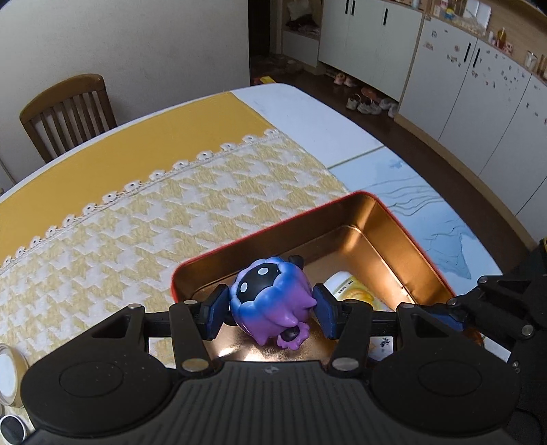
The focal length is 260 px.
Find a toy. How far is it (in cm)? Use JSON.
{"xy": [272, 300], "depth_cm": 12.2}
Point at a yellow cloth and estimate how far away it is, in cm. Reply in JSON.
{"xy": [126, 156], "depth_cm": 33.1}
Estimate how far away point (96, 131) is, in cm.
79.3
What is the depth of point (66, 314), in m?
0.196
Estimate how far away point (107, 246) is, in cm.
24.5
